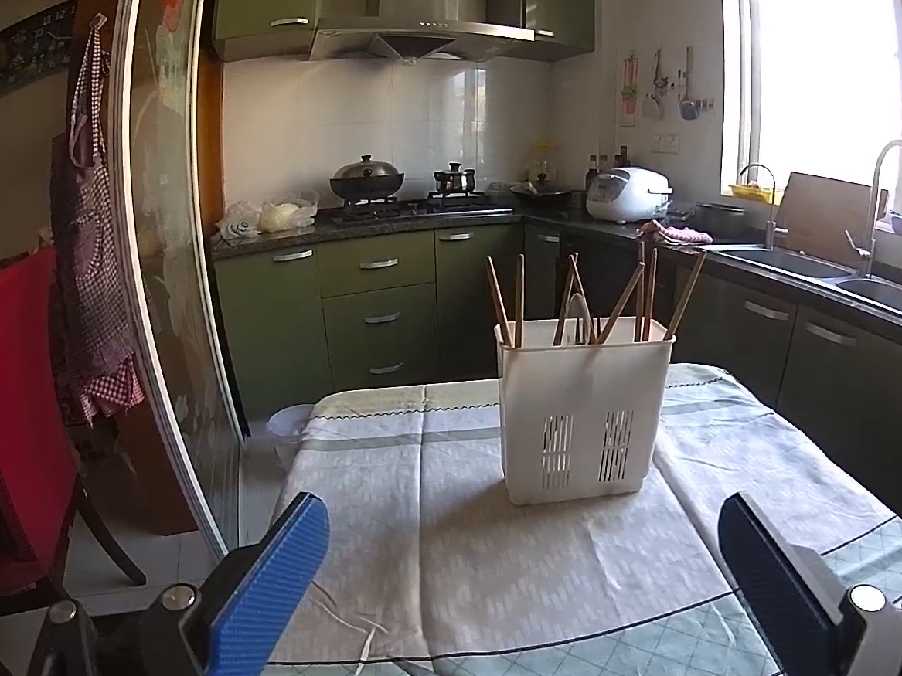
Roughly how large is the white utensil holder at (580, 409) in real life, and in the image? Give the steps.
Actual size: about 13.8 cm
Opposite edges: (500, 414), (660, 405)
Size in the image = sqrt((660 - 500)^2 + (414 - 405)^2) = 160 px
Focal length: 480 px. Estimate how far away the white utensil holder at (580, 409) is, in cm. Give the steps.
Distance from the camera = focal length * actual size / size in the image = 480 * 13.8 / 160 = 41.4 cm
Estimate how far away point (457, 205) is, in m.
2.033
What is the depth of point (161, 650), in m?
0.049
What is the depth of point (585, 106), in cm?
215.9
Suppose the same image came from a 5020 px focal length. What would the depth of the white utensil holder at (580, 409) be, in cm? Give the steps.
Distance from the camera = focal length * actual size / size in the image = 5020 * 13.8 / 160 = 433.0 cm
